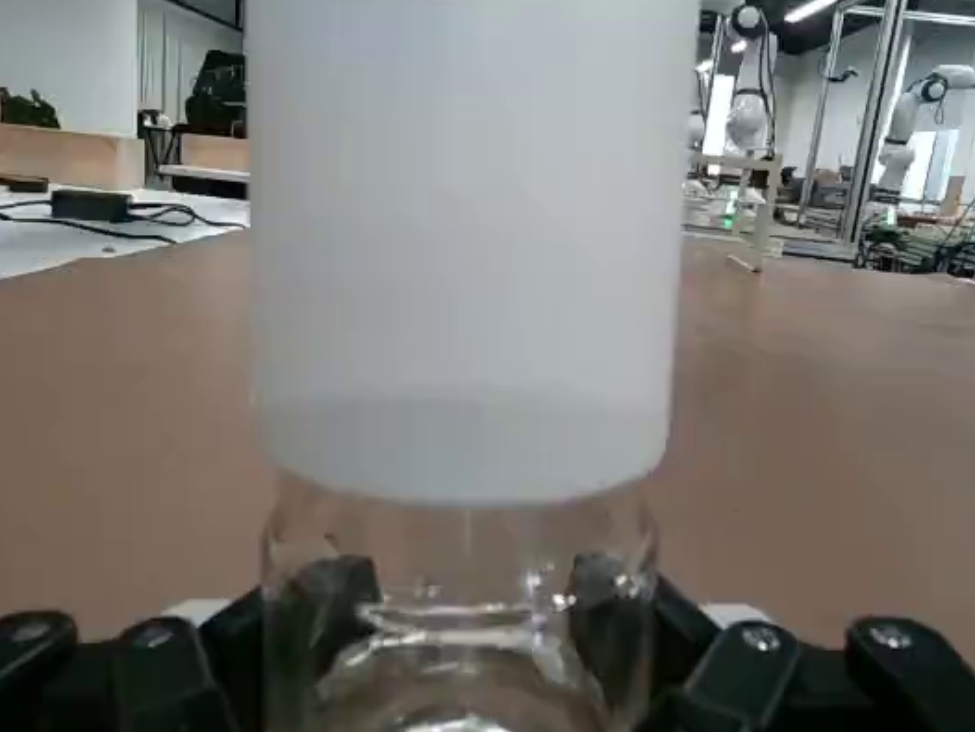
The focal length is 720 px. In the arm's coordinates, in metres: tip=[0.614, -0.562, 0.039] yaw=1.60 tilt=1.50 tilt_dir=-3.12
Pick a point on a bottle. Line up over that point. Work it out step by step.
Bottle: at (464, 638)
Going straight down, the gripper lands at: (465, 714)
Offset right in the image ≈ 0.000 m
Offset up in the image ≈ -0.062 m, after correcting for the viewing angle (in raw pixels, the point is above the landing spot)
Image right, in the arm's axes = (cos(yaw), sin(yaw)) = (cos(1.60), sin(1.60)) = (-0.029, 1.000)
Image up, in the arm's axes = (-sin(yaw), cos(yaw)) = (-1.000, -0.029)
Move = offset right · image right + offset up · image up = 0.000 · (-0.029, 1.000) + (-0.062) · (-1.000, -0.029) = (0.062, 0.002) m
Goal = tip + move = (0.614, -0.562) + (0.062, 0.002) = (0.676, -0.560) m
Distance to move = √(0.062² + 0.002²) = 0.062 m
Already lined up (within 0.02 m)? 0.062 ≥ 0.02, so no
